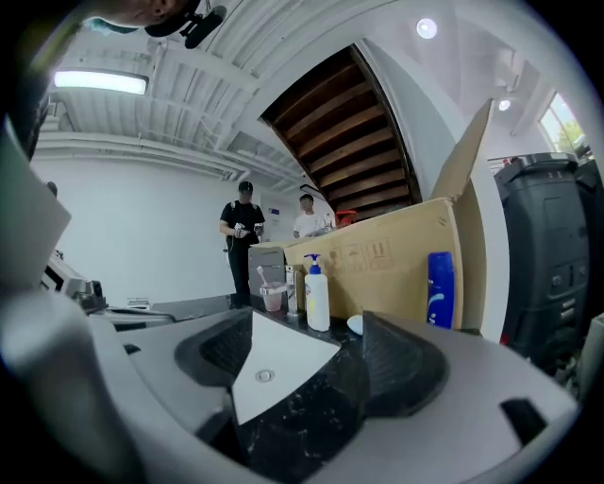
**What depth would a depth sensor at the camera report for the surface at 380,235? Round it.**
approx. 0.3 metres

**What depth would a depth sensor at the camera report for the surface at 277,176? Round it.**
approx. 2.9 metres

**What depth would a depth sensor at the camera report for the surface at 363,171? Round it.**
approx. 1.8 metres

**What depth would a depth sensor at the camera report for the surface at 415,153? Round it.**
approx. 1.2 metres

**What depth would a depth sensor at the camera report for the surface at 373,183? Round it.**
approx. 1.9 metres

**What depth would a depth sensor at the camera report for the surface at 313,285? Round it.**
approx. 0.3 metres

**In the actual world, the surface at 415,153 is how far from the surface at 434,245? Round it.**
approx. 1.7 metres

